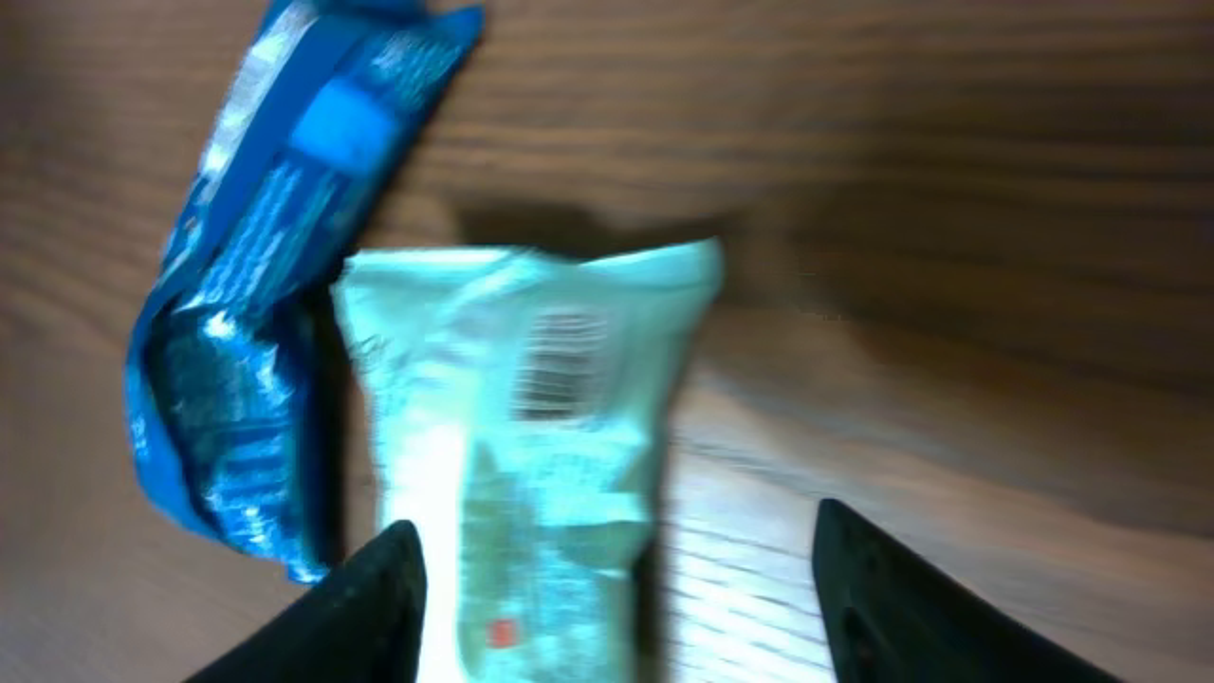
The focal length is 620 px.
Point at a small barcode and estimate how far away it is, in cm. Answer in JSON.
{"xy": [558, 389], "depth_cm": 11.8}
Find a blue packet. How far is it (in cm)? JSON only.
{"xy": [351, 59], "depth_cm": 15.0}
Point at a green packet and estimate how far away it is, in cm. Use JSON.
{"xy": [516, 344], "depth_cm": 12.0}
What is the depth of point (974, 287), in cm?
11.8
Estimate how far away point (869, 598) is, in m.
0.075
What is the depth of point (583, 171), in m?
0.150
